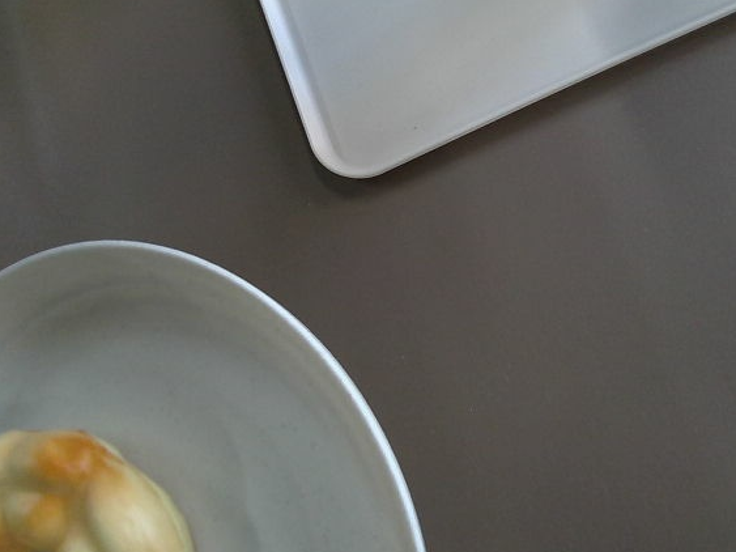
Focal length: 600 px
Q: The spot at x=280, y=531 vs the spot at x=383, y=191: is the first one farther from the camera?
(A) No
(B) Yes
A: (A) No
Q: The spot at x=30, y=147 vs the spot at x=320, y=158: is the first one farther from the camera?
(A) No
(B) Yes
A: (B) Yes
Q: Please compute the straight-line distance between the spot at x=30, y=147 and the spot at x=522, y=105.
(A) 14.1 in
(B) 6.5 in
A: (A) 14.1 in
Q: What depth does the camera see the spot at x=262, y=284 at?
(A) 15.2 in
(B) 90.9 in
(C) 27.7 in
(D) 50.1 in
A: (A) 15.2 in
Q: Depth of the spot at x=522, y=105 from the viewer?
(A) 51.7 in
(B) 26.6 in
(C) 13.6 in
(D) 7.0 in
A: (C) 13.6 in
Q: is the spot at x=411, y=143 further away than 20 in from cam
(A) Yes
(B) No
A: (B) No
